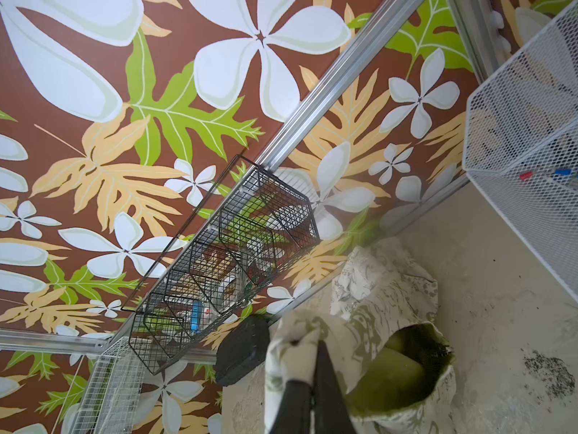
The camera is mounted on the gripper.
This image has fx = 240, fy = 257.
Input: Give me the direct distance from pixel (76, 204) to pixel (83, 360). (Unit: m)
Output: 0.602
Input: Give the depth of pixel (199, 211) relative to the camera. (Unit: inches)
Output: 20.7
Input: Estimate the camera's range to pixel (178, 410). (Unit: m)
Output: 0.888
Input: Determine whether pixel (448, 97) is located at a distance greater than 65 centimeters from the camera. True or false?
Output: False.
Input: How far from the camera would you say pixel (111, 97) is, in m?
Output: 0.362
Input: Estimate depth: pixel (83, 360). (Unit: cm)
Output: 80.9
